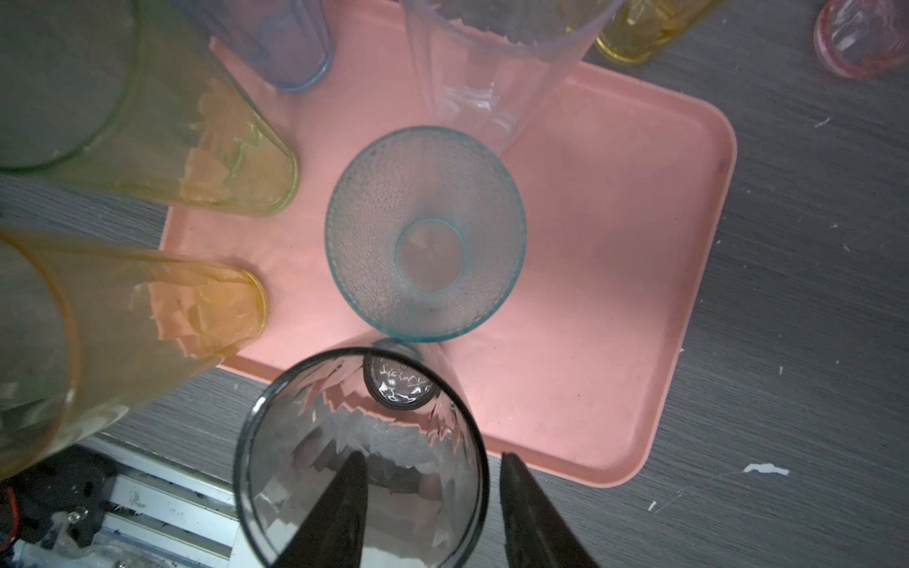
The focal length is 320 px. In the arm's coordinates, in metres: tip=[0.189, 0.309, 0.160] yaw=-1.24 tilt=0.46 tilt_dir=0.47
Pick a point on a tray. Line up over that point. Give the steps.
Tray: pixel (623, 160)
Where the gripper would land: (446, 355)
Error right in the picture ≈ 0.132 m
Error up in the picture ≈ 0.138 m
Picture right, in the arm's axes = (cos(yaw), sin(yaw)) = (cos(-1.24), sin(-1.24)) = (0.325, -0.946)
Picture up, in the arm's axes = (-sin(yaw), cos(yaw)) = (0.946, 0.325)
Move = error right * picture right + error up * picture up = 0.132 * (0.325, -0.946) + 0.138 * (0.946, 0.325) = (0.173, -0.080) m
Target = tip + move = (0.189, 0.309) + (0.173, -0.080) = (0.362, 0.229) m
Distance to move = sqrt(0.173^2 + (-0.080)^2) = 0.191 m
Lined up before moving (within 0.02 m)? 0.191 >= 0.02, so no
